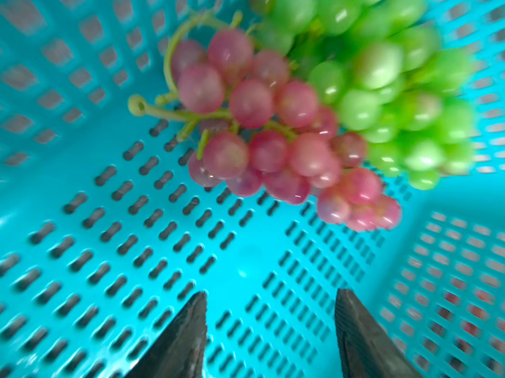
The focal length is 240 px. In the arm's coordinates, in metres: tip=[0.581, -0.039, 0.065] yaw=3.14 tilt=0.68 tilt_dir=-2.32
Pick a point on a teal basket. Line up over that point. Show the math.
Teal basket: at (78, 235)
Going straight down, the gripper lands at: (234, 271)
Gap right in the image ≈ -0.068 m
Gap up in the image ≈ 0.026 m
Image right, in the arm's axes = (cos(yaw), sin(yaw)) = (cos(3.14), sin(3.14)) = (-1.000, 0.002)
Image up, in the arm's axes = (-sin(yaw), cos(yaw)) = (-0.002, -1.000)
Move = gap right × image right + gap up × image up = -0.068 × (-1.000, 0.002) + 0.026 × (-0.002, -1.000) = (0.068, -0.026) m
Goal = tip + move = (0.581, -0.039) + (0.068, -0.026) = (0.649, -0.065) m
Length of the move = √(0.068² + (-0.026)²) = 0.073 m
Lined up before moving (within 0.02 m)? 0.073 ≥ 0.02, so no
